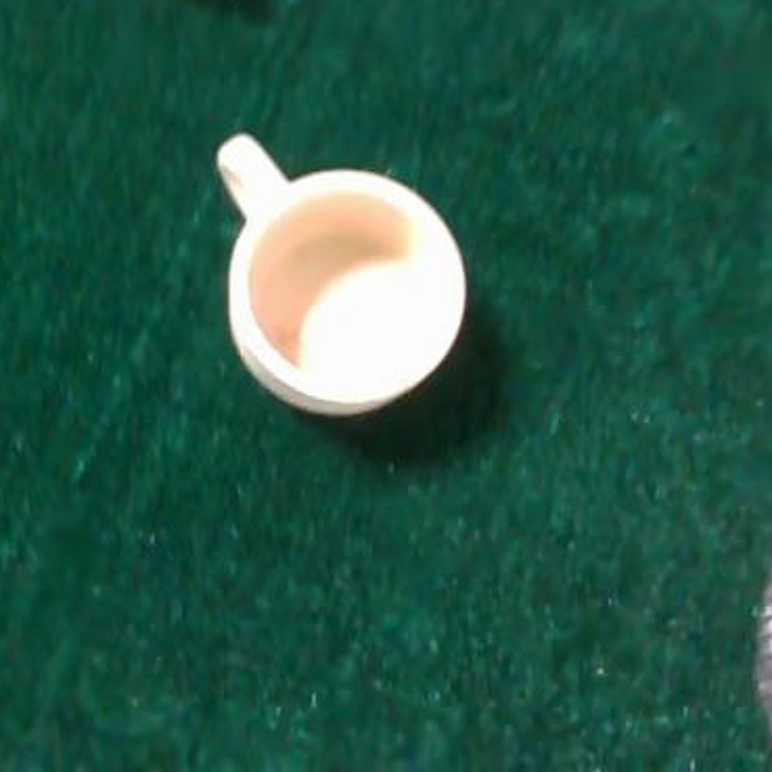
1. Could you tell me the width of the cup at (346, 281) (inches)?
I'd estimate 2.2in.
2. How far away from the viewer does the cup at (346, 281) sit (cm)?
It's about 33.3cm away.
